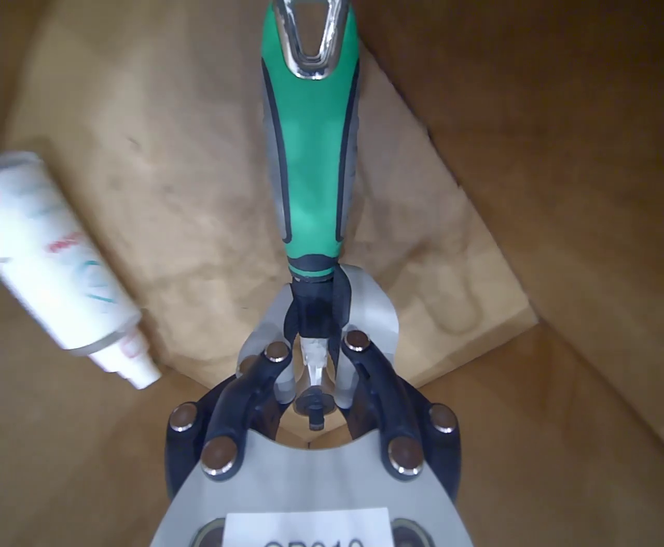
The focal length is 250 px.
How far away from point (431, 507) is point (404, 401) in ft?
0.08

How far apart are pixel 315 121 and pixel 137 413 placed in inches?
7.45

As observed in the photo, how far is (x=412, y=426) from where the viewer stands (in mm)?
64

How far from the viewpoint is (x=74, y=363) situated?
0.14 m

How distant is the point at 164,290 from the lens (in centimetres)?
14.9

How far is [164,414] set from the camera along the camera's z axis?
163mm

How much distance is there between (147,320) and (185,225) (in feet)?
0.25

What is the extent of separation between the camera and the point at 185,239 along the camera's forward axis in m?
0.13

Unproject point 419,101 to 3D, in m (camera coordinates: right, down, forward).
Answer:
(0.037, -0.069, 0.092)

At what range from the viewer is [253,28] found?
0.284ft

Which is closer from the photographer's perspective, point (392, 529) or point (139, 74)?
point (392, 529)

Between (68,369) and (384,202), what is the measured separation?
0.20m

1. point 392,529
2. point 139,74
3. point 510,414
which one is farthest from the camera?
point 510,414

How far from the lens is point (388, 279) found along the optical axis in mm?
146

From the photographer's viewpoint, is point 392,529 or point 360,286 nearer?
point 392,529

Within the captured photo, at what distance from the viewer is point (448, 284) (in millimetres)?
147

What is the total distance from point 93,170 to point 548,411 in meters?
0.26

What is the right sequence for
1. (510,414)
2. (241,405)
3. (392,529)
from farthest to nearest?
1. (510,414)
2. (241,405)
3. (392,529)

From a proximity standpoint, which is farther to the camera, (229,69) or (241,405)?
(229,69)

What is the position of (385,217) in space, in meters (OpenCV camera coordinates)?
(0.031, -0.030, 0.126)

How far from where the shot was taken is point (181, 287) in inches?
5.84

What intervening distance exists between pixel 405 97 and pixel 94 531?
240 millimetres

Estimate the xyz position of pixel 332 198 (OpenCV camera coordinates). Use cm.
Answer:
(0.3, -2.6, 8.2)
